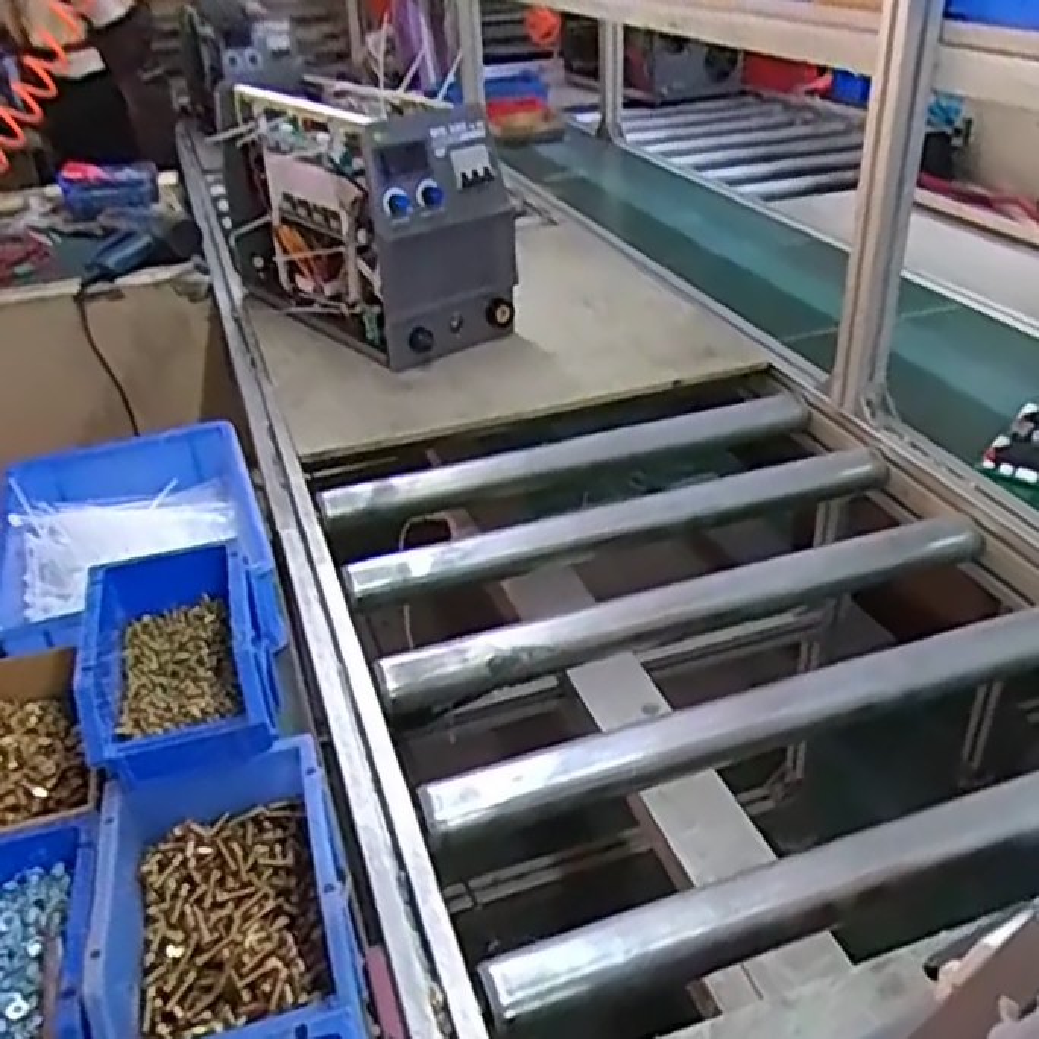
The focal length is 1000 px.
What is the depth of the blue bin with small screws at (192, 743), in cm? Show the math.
Edges: (175, 551), (175, 772)
True size ≈ 14.0 cm
Size in the image = 772 - 551 = 221 px
Distance from the camera = focal length · true size / size in the image = 1000 · 14.0 / 221 = 63.3 cm
